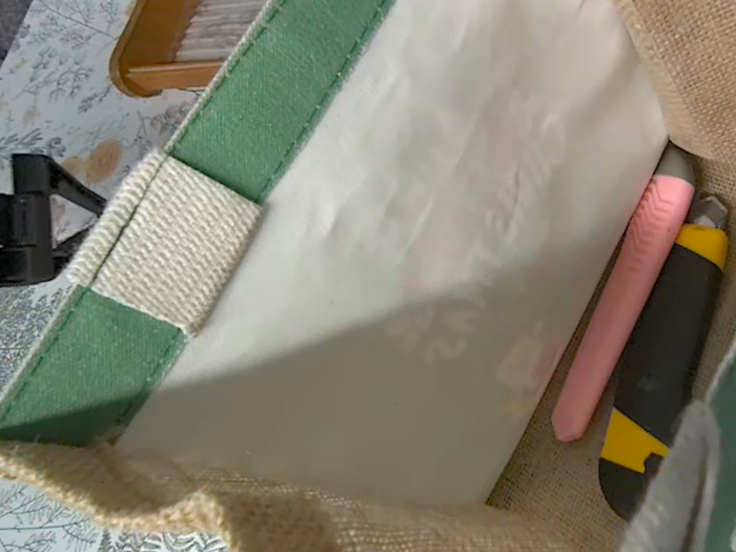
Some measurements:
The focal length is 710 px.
Nearer to camera: point column 482, row 338, or point column 460, row 551? Answer in a sentence.
=> Point column 460, row 551 is closer.
Compare the depth of point column 205, row 154 and point column 652, row 286. Which is farther? Tell me briefly.
=> point column 652, row 286
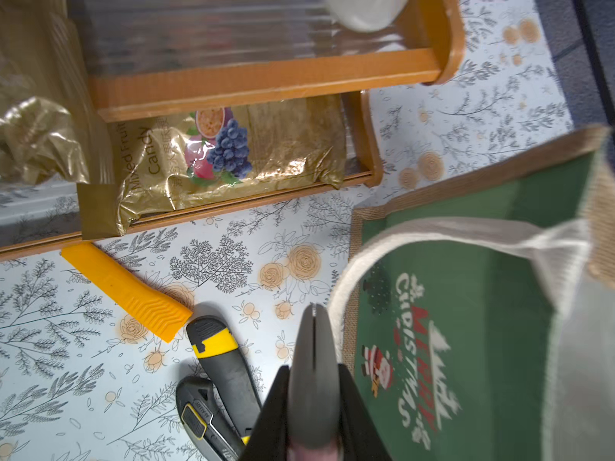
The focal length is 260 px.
Nearer to camera: point column 204, row 181, or point column 291, row 235? Answer in a sentence.
=> Point column 204, row 181 is closer.
Compare the depth of point column 444, row 53 and point column 319, row 155. Which is farther? Tell me briefly.
=> point column 319, row 155
